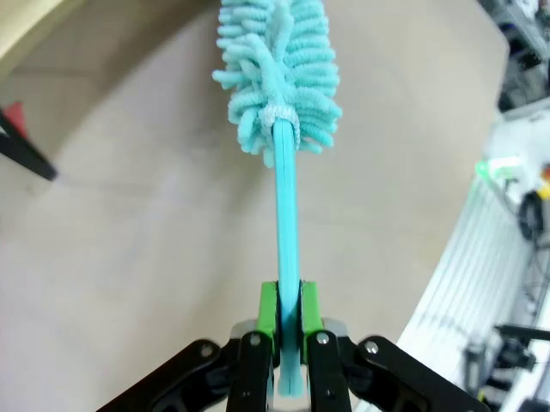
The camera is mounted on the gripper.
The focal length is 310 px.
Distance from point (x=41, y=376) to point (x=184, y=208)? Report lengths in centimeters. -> 22 cm.
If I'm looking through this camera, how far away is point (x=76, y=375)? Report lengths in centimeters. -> 22 cm.
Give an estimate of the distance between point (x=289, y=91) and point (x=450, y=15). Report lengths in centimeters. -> 54 cm.
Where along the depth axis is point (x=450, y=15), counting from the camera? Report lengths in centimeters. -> 45 cm.
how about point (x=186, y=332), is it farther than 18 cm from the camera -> Yep.
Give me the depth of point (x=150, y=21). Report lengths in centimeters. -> 27 cm.
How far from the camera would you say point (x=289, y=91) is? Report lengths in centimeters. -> 15 cm.
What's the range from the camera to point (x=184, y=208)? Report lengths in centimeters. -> 27 cm.
